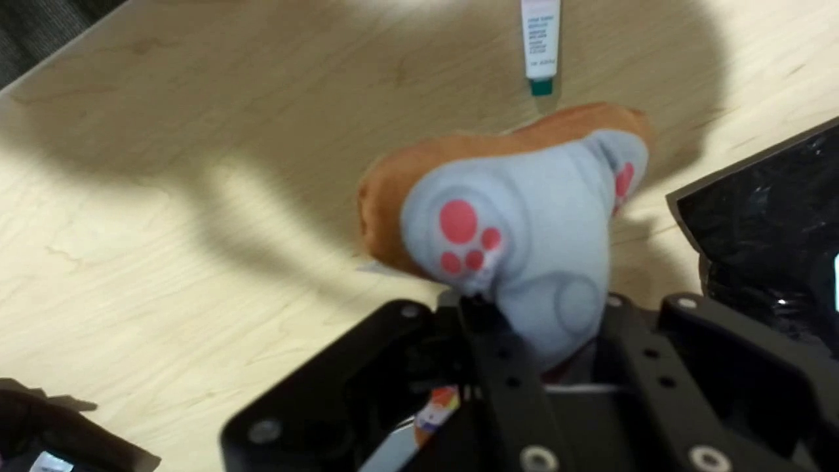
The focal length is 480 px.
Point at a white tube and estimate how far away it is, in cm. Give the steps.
Position in the image: (540, 71)
Edge pixels: (524, 47), (558, 47)
Size in pixels = 558 - 524 = 34 px
True size ≈ 1.7 cm
Depth = focal length · true size / size in pixels = 480 · 1.7 / 34 = 24.0 cm
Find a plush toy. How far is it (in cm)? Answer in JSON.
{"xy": [487, 208], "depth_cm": 11.0}
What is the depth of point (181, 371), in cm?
37.1
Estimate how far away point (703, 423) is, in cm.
7.7
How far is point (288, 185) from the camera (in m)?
0.296
